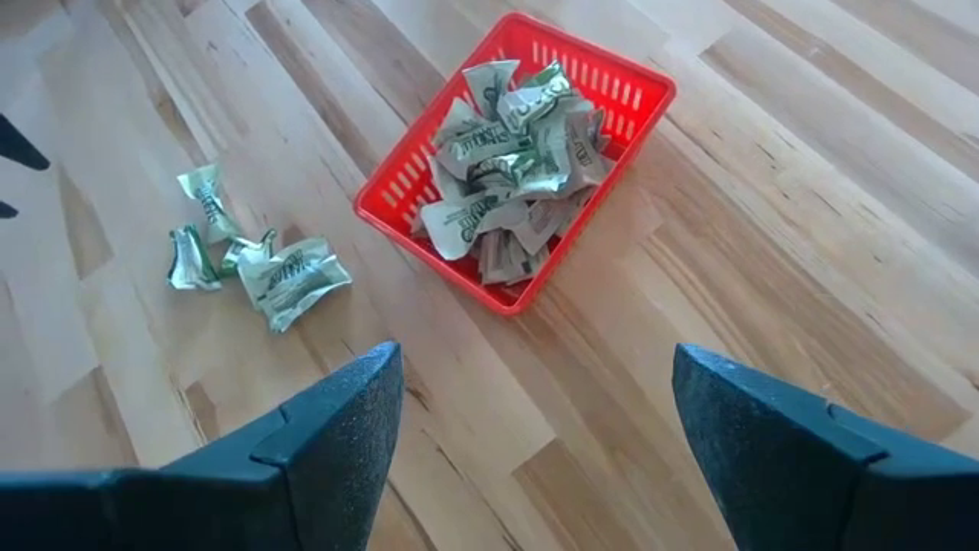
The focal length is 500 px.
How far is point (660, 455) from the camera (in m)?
0.26
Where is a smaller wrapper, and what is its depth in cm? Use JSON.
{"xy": [191, 274], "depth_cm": 33.6}
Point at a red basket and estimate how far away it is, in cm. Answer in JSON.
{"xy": [627, 89], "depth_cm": 28.1}
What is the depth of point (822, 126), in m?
0.30
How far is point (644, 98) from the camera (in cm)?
27.6
